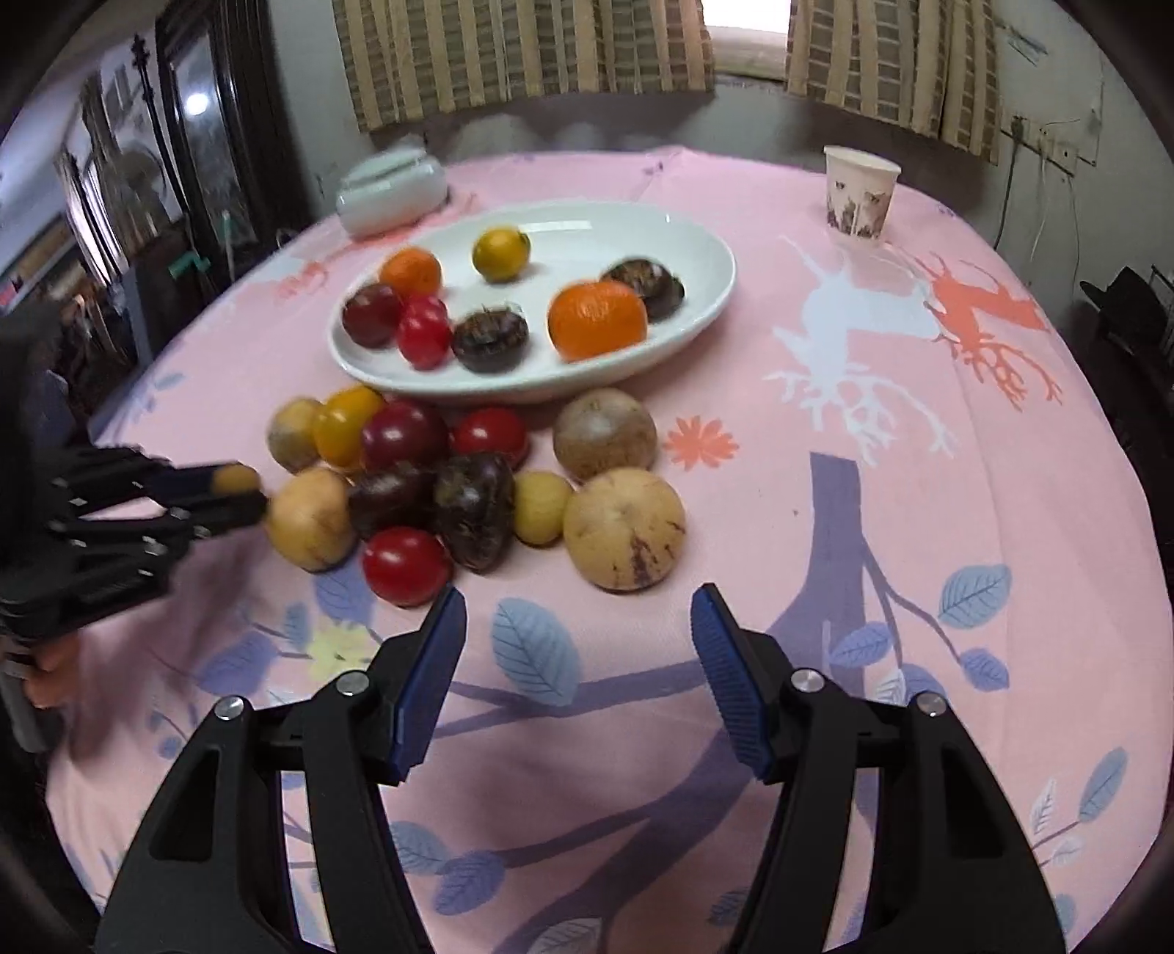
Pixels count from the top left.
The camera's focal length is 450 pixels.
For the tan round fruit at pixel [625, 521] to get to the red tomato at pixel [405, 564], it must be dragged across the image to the left.
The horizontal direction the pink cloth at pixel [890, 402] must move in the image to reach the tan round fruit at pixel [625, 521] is left.
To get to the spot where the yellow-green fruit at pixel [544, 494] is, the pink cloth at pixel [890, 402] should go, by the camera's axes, 0.174 metres left, 0.046 metres down and 0.031 metres back.
